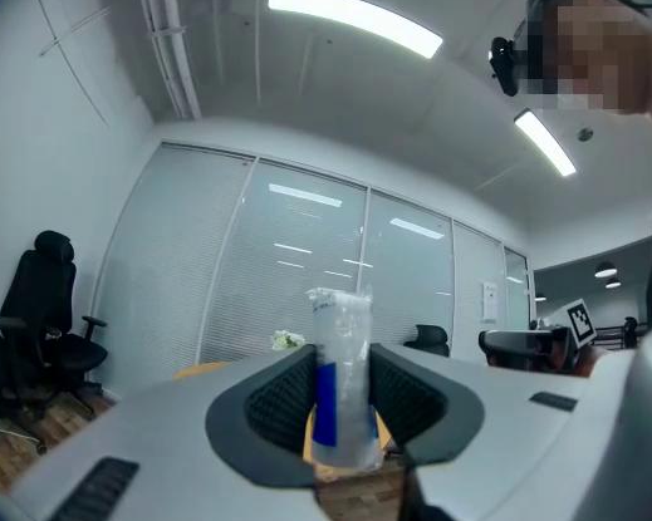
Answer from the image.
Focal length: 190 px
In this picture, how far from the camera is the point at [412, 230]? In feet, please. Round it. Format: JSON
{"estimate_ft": 6}

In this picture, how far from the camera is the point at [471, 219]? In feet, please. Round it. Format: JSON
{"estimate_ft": 7}

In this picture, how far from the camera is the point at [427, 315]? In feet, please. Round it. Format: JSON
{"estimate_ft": 5}

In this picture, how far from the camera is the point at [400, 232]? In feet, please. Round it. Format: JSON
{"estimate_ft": 6}

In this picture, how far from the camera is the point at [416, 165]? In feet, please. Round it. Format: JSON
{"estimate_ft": 7}

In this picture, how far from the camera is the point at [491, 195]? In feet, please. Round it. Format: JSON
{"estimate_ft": 8}

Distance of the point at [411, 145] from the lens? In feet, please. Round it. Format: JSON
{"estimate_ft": 7}

